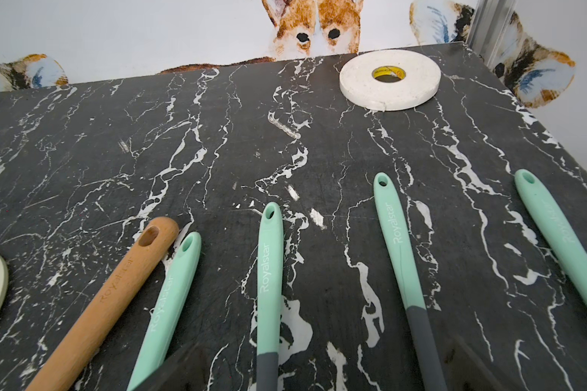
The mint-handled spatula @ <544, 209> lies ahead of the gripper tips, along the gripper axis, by 4.1 in.
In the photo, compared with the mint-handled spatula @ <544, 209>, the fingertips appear lower.
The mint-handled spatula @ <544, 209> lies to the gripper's right.
